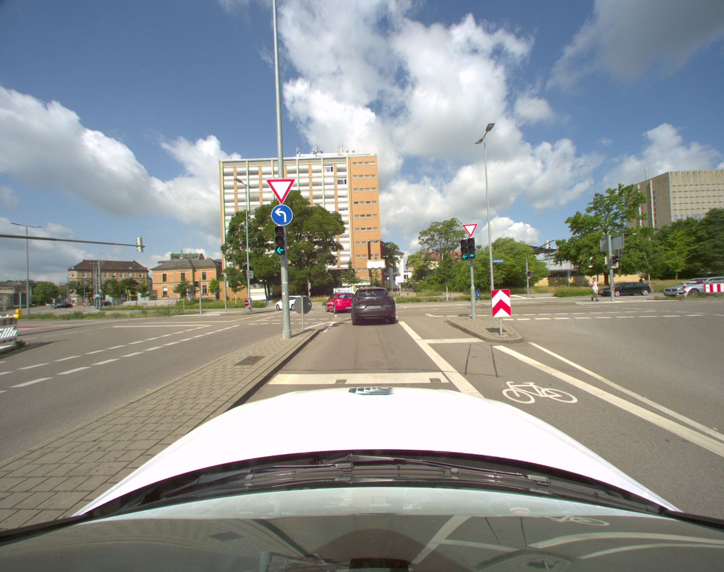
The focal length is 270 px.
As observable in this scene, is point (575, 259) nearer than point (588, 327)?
No

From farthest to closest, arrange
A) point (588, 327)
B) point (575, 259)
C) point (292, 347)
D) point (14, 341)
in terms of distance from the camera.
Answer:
point (575, 259), point (14, 341), point (588, 327), point (292, 347)

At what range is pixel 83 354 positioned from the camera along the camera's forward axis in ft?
25.6

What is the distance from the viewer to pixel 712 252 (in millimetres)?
39735

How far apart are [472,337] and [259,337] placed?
665cm

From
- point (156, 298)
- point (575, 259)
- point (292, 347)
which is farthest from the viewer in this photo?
point (156, 298)

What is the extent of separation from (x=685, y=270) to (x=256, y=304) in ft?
241

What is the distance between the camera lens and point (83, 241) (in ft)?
56.3

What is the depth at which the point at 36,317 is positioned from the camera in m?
32.6

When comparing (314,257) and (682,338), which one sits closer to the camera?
(682,338)

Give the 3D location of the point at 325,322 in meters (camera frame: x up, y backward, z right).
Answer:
(-1.74, -12.65, -1.94)

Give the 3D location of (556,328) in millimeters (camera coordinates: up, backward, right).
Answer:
(-1392, -8711, 6101)

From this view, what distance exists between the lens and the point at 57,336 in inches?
521

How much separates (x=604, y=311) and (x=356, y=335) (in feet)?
38.6

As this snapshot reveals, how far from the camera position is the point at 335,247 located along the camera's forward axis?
5346 centimetres

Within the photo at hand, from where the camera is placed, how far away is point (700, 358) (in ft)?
17.1

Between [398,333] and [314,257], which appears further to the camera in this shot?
[314,257]

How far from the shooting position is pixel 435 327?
9645 millimetres

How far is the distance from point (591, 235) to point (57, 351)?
5200cm

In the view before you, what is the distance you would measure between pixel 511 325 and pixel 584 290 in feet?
93.1

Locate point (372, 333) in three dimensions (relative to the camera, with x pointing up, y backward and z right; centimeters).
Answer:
(-158, -877, 16)

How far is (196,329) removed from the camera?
12.5 m

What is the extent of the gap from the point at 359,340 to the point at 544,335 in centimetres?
524
